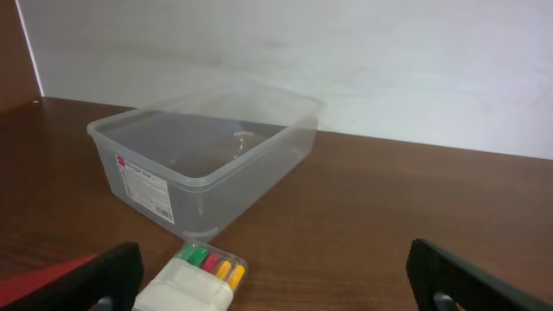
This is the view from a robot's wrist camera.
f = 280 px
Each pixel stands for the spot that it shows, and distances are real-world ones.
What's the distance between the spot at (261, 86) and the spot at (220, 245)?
37.9 cm
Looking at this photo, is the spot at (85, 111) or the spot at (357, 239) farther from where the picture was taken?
the spot at (85, 111)
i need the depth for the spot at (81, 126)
52.8 cm
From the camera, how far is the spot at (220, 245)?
31.5 cm
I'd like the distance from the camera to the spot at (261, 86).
59.9 cm
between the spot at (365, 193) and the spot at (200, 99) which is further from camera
the spot at (200, 99)
